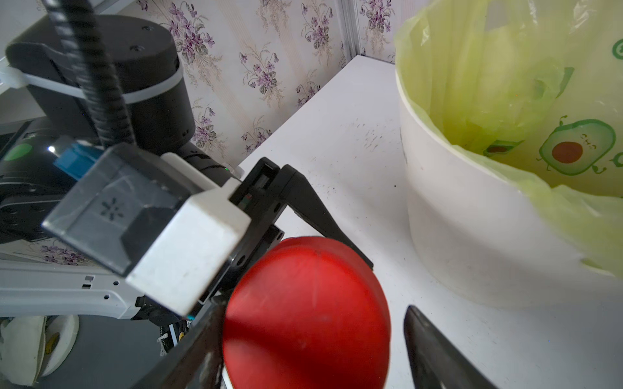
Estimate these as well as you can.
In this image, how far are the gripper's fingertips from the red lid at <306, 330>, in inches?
0.5 inches

